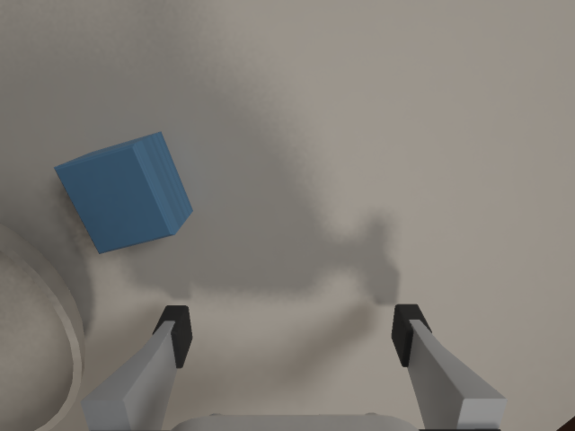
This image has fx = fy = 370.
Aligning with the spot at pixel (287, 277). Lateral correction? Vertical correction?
left: 0 cm, up: 1 cm
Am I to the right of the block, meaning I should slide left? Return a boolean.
true
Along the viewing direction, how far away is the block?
11 cm
